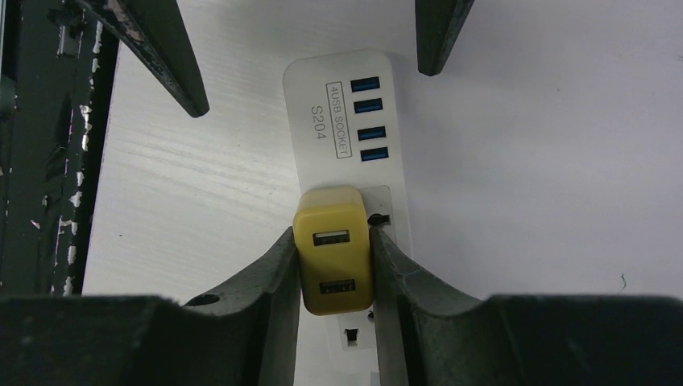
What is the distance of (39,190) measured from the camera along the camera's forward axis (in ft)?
0.631

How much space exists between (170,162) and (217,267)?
65 millimetres

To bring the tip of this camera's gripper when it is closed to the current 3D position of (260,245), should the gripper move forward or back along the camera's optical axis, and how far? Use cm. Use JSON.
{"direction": "forward", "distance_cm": 4.9}

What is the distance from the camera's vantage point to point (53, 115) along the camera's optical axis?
0.605 ft

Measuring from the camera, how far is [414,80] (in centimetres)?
18.1

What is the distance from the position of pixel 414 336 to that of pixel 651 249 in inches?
8.28

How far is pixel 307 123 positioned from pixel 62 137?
14.0 cm

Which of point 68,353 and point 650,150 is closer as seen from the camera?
point 68,353

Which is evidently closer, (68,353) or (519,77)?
(68,353)

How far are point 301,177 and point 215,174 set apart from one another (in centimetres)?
6.1

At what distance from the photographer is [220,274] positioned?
202 millimetres

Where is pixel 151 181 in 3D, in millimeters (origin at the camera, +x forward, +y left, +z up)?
(192, 104, 7)

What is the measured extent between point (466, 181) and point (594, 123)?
73 mm

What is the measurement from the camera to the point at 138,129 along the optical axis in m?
0.186

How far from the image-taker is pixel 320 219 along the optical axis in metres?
0.118

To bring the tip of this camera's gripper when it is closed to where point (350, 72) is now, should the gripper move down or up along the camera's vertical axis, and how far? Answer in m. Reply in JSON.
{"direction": "up", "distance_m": 0.069}

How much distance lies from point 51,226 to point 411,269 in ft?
0.688

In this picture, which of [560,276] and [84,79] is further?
[560,276]

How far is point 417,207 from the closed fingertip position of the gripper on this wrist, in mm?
64

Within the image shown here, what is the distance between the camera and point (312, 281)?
0.398ft

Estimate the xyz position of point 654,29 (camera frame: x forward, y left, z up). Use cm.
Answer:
(17.5, -15.9, 8.3)

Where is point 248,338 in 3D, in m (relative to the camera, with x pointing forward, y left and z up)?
(0.063, 0.017, -0.026)

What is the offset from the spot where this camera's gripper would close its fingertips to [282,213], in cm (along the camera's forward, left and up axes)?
(4.5, 3.0, 0.6)

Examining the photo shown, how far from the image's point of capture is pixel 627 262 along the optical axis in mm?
199

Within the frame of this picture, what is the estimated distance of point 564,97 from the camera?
7.15 inches
